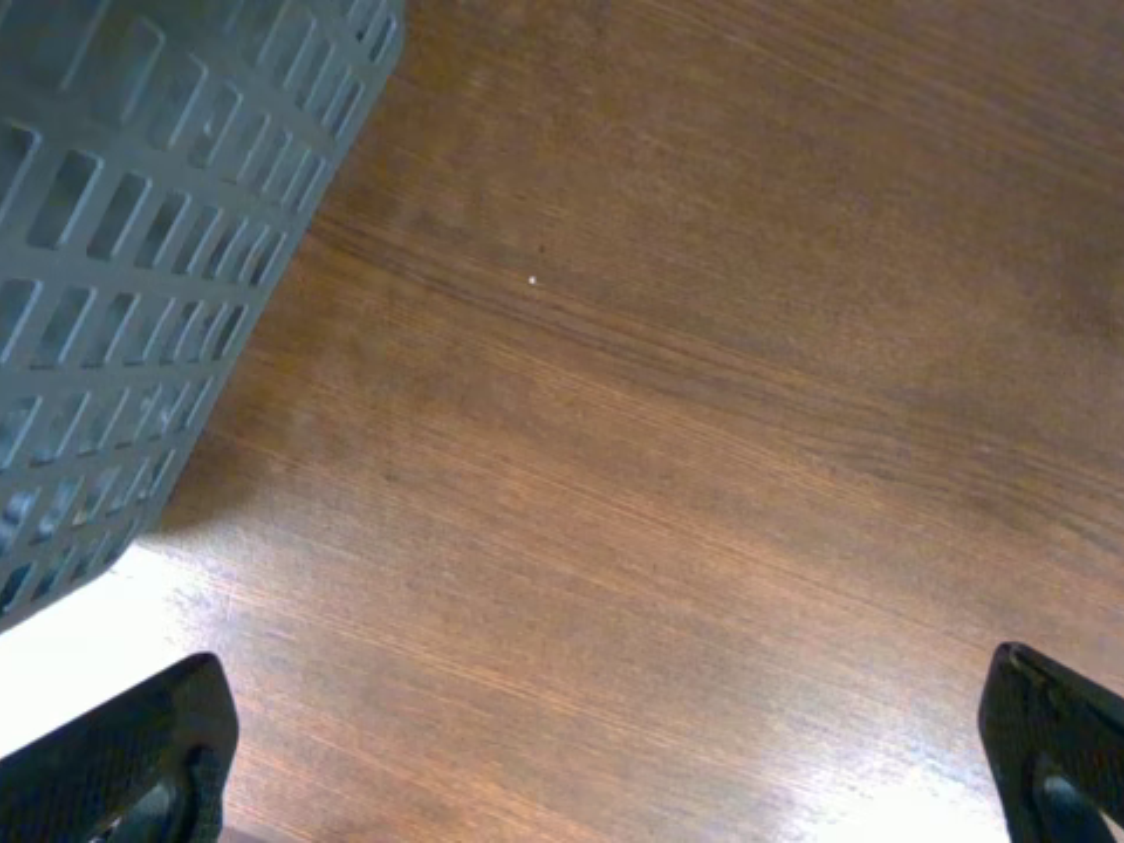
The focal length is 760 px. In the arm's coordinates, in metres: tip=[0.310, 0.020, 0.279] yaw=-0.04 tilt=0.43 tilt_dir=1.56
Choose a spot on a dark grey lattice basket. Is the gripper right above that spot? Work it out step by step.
Dark grey lattice basket: at (108, 136)
Where the gripper would land: (620, 475)
Gap right in the picture ~ -0.135 m
Gap up in the picture ~ 0.106 m
Picture right, in the arm's axes = (cos(yaw), sin(yaw)) = (cos(-0.04), sin(-0.04)) = (0.999, -0.040)
Picture up, in the arm's axes = (-sin(yaw), cos(yaw)) = (0.040, 0.999)
Move = gap right * picture right + gap up * picture up = -0.135 * (0.999, -0.040) + 0.106 * (0.040, 0.999) = (-0.131, 0.111) m
Goal = tip + move = (0.310, 0.020) + (-0.131, 0.111) = (0.179, 0.131) m
Length of the move = sqrt((-0.131)**2 + 0.111**2) = 0.172 m
Lined up (within 0.02 m)? 0.172 >= 0.02, so no
